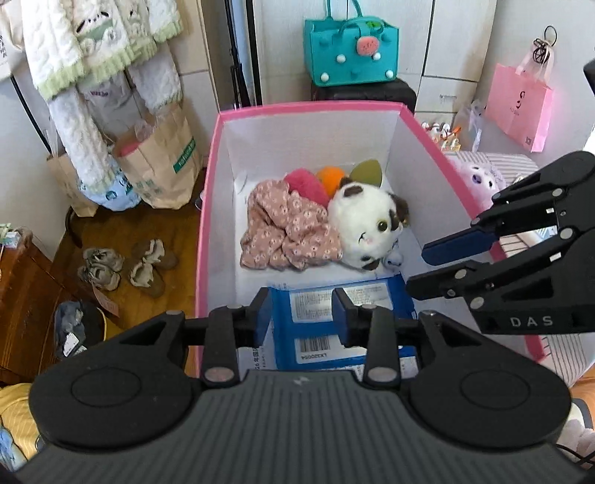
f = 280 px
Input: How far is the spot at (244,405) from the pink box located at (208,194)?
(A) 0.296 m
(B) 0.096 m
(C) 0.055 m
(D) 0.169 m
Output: D
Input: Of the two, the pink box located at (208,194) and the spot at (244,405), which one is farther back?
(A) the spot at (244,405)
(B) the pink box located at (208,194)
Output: B
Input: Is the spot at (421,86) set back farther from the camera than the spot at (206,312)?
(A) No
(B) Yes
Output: B
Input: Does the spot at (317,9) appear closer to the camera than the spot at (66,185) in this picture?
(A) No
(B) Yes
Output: B
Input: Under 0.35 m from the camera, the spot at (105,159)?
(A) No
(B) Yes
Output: A
